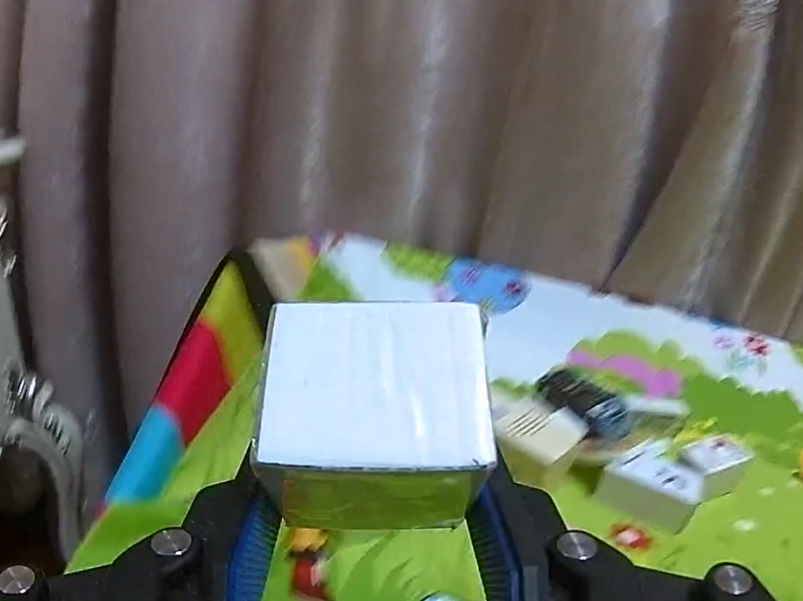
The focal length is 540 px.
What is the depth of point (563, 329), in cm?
61.2
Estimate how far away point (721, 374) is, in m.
0.572
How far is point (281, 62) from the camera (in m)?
0.537
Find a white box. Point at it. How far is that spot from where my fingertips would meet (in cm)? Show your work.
Where the fingertips would meet: at (369, 438), depth ≈ 13.1 cm
White box: at (372, 430), depth ≈ 8.7 cm
Ahead = object depth − fingertip depth = 8.7 − 13.1 = -4.4 cm
Right of the fingertips ≈ 0.1 cm
Down from the fingertips ≈ -1.3 cm
Straight-line distance = √(ahead² + right² + down²) = √((-4.4)² + 0.1² + (-1.3)²) = 4.6 cm
